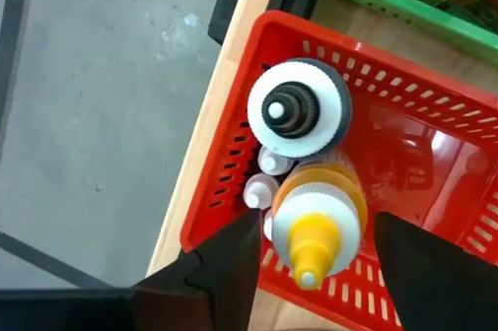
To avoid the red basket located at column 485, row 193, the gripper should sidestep left.
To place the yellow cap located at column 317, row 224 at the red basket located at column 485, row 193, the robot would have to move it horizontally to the right in the image.
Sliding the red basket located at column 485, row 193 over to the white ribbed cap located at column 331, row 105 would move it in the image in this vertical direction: up.
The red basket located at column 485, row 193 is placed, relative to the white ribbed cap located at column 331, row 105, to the right in this shot.
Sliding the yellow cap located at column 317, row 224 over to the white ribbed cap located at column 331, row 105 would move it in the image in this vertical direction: up.
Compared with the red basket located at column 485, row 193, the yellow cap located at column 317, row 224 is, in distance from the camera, closer.
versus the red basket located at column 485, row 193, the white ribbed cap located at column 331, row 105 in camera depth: closer
